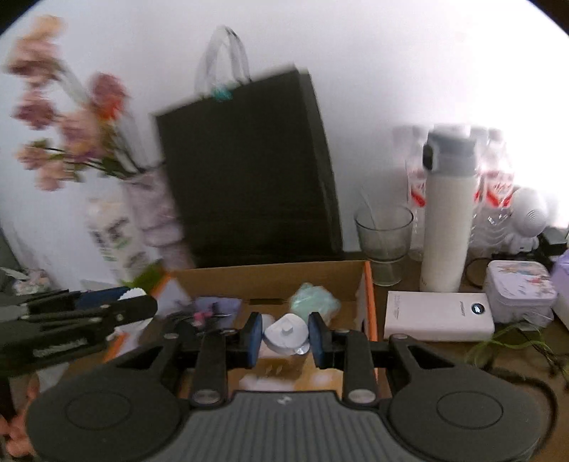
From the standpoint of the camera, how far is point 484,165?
0.305m

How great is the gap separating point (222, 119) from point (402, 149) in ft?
0.896

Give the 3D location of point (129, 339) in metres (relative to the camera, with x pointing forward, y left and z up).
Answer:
(0.321, 0.226, -0.121)

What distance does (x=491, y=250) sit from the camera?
35.5cm

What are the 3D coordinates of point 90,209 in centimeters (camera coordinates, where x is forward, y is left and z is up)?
(40.9, 38.3, 9.0)

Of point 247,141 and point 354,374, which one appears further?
point 247,141

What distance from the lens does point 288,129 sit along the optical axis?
29.5cm

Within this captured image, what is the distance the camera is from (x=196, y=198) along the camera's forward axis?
0.395 m

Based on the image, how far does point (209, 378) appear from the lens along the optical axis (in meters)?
0.063

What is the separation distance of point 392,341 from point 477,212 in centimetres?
37.5

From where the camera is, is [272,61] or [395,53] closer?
[395,53]

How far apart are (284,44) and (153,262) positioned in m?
0.493

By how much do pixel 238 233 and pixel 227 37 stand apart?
33.6 cm

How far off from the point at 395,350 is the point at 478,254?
0.410 metres

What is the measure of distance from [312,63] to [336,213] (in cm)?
24.9

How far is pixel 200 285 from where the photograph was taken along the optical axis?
432mm

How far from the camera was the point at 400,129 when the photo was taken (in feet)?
1.137

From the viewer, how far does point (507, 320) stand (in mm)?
241

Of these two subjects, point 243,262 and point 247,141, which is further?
point 243,262

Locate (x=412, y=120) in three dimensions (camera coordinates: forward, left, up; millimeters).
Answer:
(331, -193, 207)

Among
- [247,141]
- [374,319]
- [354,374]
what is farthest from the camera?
[247,141]

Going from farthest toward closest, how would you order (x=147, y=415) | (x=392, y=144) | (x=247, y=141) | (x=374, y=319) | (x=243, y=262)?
(x=243, y=262) → (x=392, y=144) → (x=247, y=141) → (x=374, y=319) → (x=147, y=415)

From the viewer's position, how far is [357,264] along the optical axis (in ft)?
1.128
